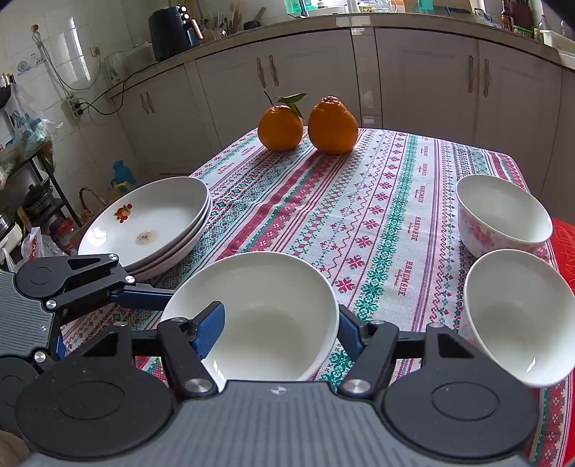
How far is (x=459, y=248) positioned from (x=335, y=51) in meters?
0.92

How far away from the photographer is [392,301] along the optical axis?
203mm

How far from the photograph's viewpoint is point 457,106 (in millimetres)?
718

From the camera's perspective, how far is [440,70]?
0.66 metres

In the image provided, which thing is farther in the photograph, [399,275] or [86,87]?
[86,87]

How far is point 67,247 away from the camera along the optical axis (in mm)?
1086

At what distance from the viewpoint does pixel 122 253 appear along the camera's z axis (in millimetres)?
304

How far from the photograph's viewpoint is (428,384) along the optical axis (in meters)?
0.05

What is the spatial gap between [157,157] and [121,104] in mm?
488

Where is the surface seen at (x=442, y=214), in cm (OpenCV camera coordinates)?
(18.7, -3.7, 26.5)

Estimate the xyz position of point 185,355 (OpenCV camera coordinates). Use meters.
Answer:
(-0.028, 0.032, 0.071)

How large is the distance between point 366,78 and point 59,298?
106.8 cm

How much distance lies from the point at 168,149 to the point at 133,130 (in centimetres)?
35.4

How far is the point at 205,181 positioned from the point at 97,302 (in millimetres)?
313

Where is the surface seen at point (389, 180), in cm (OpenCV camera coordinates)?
(14.9, -9.0, 33.4)

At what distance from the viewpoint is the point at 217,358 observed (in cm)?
16.2

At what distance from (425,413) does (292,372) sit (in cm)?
11.0

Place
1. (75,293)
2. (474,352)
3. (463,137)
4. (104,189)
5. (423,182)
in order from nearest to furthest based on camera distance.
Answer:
(474,352) → (75,293) → (423,182) → (463,137) → (104,189)

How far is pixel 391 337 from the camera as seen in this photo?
0.273ft

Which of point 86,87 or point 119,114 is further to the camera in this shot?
point 119,114

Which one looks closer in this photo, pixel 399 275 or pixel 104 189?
pixel 399 275

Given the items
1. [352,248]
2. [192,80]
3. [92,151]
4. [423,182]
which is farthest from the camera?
[92,151]

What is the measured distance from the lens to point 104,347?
0.07 meters
